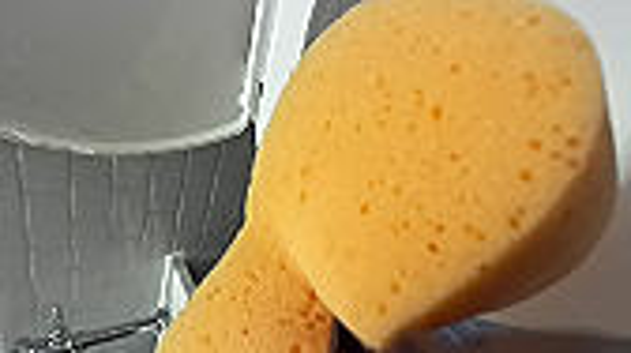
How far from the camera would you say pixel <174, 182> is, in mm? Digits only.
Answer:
818
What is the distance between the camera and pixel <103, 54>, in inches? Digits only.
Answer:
14.8
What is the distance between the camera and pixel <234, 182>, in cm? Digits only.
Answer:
93.0
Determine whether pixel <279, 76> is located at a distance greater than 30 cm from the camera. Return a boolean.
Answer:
True
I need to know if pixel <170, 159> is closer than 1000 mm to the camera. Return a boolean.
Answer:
True
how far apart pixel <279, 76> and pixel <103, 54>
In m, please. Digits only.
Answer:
0.205
